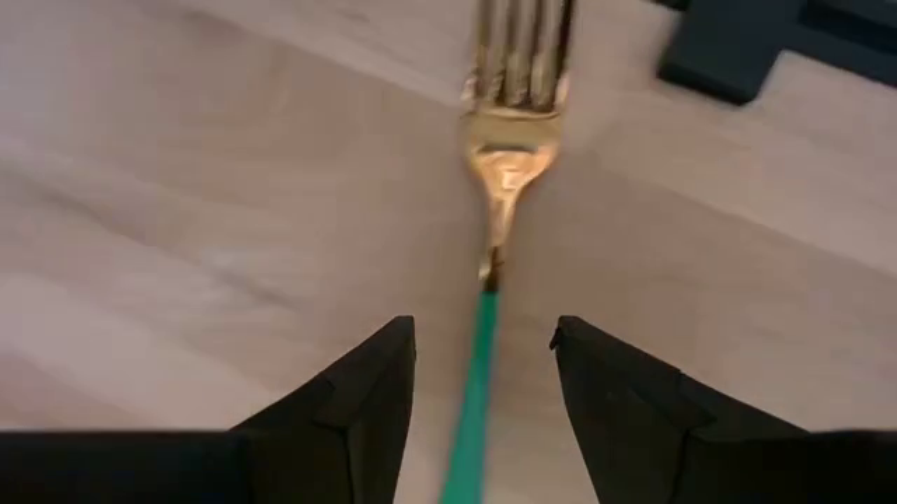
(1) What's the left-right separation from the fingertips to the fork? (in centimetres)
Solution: right: 0.7 cm
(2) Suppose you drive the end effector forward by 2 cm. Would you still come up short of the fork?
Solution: yes
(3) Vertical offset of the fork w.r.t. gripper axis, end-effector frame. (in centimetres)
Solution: up: 5.7 cm
